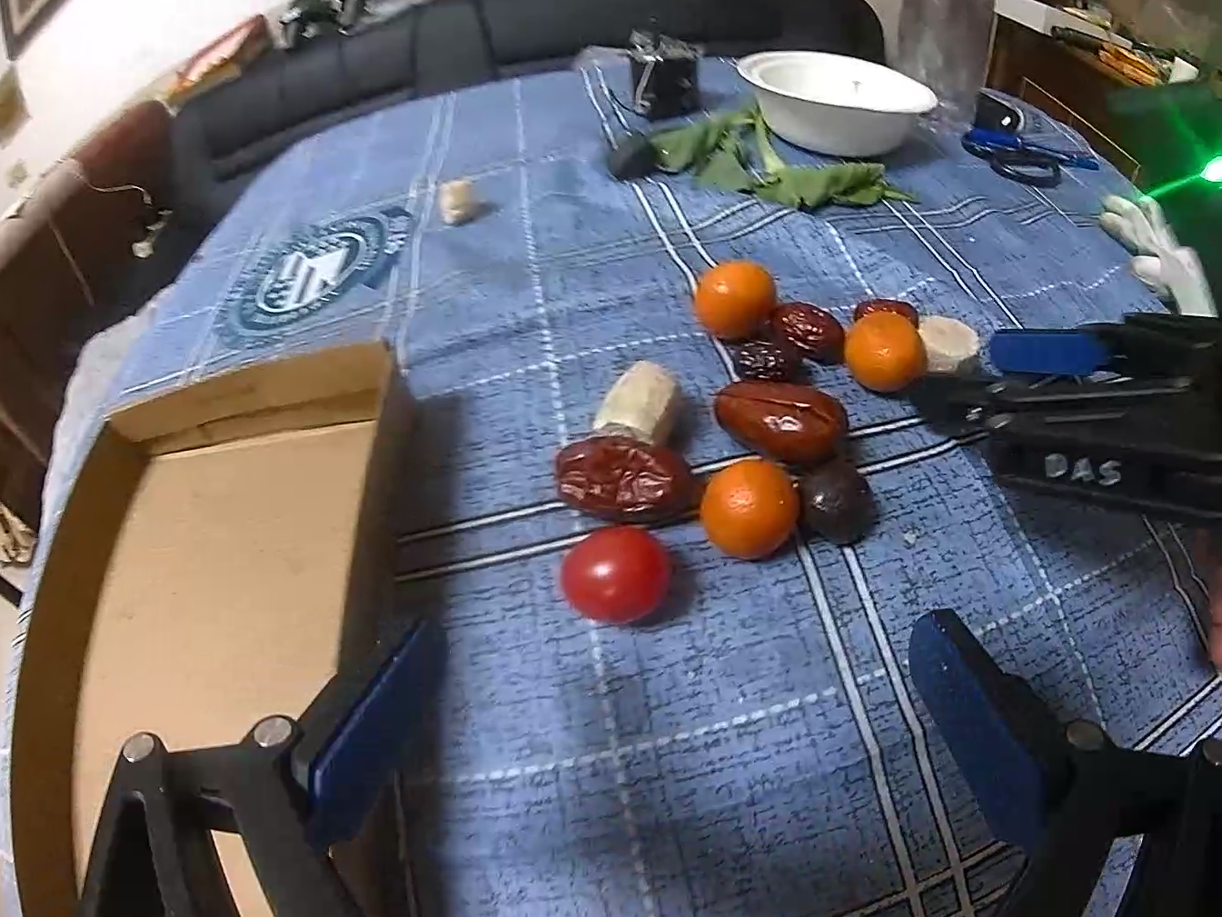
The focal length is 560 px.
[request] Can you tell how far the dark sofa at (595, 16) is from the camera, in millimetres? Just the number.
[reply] 904
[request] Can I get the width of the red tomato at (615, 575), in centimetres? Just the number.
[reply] 3.1
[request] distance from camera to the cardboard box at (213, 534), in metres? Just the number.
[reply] 0.176
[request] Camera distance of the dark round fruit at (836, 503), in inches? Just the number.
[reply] 6.6
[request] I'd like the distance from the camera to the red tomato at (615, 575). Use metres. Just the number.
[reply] 0.148
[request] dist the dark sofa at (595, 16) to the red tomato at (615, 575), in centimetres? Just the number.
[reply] 121.9
